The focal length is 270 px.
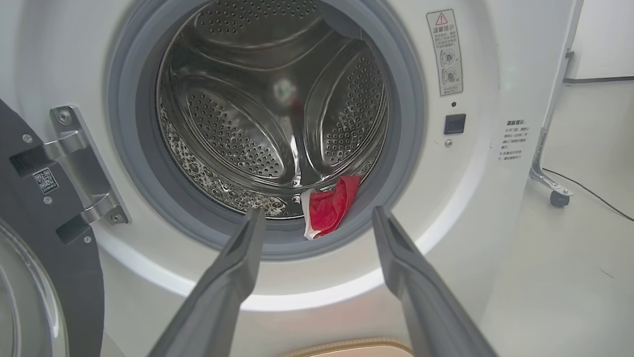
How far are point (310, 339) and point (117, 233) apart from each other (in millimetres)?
295

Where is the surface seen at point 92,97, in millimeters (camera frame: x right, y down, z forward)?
(-215, -78, 252)

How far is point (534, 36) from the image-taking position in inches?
8.65

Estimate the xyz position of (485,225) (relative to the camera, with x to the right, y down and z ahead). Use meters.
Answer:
(0.198, 0.055, 0.315)

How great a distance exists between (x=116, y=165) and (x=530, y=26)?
410mm

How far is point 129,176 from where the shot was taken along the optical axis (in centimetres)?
28.5

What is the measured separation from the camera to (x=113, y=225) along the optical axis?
1.023 feet

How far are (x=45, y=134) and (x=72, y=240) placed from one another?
4.26 inches

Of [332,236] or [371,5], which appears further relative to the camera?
[332,236]

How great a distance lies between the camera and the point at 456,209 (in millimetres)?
300

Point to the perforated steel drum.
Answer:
(246, 111)

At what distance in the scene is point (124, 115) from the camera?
0.263m

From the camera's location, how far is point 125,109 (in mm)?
262

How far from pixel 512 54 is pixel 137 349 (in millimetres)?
612

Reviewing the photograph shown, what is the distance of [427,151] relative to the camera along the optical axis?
0.921 ft

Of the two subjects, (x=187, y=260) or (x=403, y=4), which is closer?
(x=403, y=4)

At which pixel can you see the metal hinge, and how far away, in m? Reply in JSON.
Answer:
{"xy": [81, 167], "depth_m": 0.277}

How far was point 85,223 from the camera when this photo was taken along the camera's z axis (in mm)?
272
